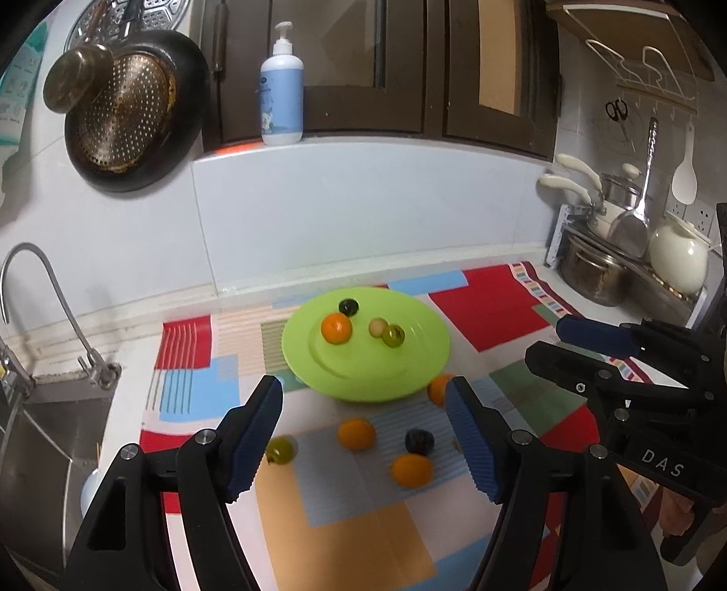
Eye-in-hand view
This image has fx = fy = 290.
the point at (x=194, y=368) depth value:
32.8cm
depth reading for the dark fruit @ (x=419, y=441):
23.5cm
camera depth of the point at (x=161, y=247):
33.7cm
